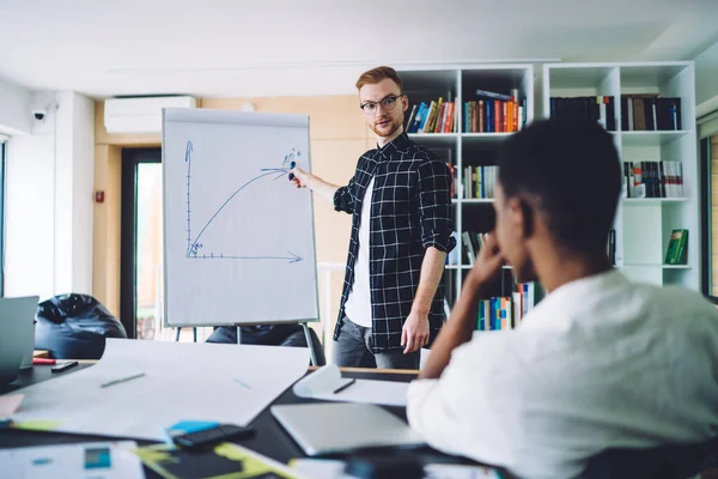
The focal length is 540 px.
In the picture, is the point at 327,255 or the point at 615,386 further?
the point at 327,255

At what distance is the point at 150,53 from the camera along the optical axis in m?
3.71

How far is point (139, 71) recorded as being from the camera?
4.07 m

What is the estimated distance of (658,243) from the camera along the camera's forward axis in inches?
155

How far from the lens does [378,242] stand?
174 cm

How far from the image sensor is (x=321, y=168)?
4691mm

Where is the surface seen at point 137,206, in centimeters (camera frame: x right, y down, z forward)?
(-209, -31, 508)

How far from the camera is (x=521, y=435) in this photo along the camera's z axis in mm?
619

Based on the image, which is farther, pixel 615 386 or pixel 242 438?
pixel 242 438

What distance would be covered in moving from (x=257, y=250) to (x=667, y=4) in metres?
2.64

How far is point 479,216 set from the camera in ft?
12.3

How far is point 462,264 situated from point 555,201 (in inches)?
115

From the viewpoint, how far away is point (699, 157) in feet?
12.9

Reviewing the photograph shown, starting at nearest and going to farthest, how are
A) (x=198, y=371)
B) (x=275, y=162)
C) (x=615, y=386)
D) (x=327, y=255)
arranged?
(x=615, y=386)
(x=198, y=371)
(x=275, y=162)
(x=327, y=255)

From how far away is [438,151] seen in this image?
3.90 meters

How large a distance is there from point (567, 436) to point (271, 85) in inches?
166

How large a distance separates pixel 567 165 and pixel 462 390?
313 mm

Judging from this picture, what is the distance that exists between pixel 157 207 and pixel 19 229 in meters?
1.13

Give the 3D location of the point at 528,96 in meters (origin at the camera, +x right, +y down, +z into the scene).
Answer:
(1.14, -0.96, 3.62)

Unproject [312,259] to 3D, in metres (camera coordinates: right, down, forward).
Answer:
(-0.17, 0.07, 2.00)

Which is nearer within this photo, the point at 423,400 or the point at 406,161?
the point at 423,400

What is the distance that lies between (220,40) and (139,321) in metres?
2.88

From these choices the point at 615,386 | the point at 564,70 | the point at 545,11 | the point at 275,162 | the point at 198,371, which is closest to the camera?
the point at 615,386
